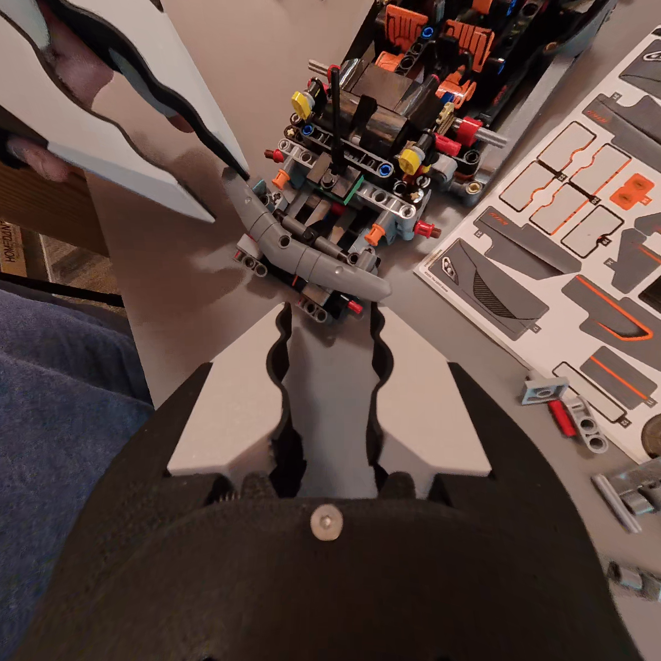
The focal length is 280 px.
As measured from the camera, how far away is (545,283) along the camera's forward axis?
13.7cm

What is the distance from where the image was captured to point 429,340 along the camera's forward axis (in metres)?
0.148

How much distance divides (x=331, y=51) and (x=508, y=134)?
0.131m

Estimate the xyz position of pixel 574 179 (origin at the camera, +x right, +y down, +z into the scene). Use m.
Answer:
(0.120, -0.075, 0.137)

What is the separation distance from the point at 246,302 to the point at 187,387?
10.5 cm

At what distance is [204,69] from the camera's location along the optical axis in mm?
209

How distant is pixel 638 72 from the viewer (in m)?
0.134

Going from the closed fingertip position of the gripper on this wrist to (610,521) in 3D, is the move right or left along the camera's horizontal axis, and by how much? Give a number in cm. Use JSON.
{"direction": "right", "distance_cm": 12.1}

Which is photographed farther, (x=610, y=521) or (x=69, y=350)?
(x=69, y=350)

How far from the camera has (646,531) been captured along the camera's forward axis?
4.59 inches

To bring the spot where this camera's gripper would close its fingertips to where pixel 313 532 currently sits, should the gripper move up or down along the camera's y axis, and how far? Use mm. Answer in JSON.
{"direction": "down", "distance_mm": 50}

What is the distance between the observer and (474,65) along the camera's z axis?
13.2 centimetres

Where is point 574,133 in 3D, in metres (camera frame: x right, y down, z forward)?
(0.122, -0.099, 0.138)

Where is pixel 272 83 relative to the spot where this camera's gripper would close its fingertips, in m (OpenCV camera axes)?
(-0.041, -0.156, 0.040)

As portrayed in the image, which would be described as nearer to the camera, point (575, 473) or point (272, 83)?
point (575, 473)

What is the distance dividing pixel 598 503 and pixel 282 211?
204 millimetres

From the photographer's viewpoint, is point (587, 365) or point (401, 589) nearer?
point (401, 589)

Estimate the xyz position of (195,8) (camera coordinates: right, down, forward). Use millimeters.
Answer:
(-106, -253, 218)

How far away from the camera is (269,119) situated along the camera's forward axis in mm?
190

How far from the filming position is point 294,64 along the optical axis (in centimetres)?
18.9

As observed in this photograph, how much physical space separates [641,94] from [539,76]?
47 millimetres

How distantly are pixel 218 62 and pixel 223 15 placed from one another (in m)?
0.039

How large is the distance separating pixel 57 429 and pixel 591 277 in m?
0.280

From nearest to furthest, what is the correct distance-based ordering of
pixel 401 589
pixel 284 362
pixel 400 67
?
pixel 401 589 → pixel 284 362 → pixel 400 67

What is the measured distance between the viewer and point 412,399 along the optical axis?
79mm

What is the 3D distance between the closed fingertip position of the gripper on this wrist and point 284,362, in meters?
0.055

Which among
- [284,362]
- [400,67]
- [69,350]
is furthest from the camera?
[69,350]
